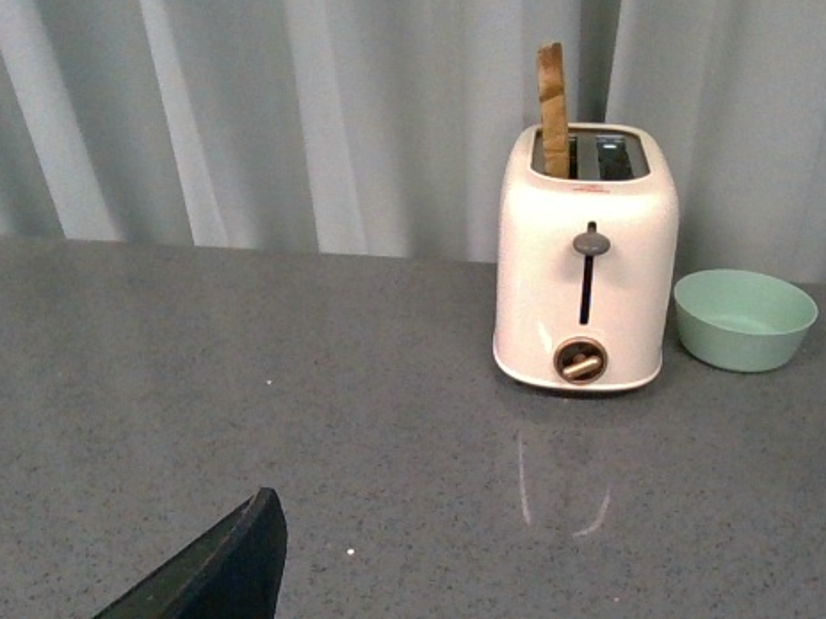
Does reaching the cream toaster @ (584, 262) mean moving the hand left or right?
Right.
What's the along-axis gap between the gripper tips and the cream toaster @ (584, 262)? Measure in centimetres. Round it. Write numbers in words.
Thirty-seven centimetres.
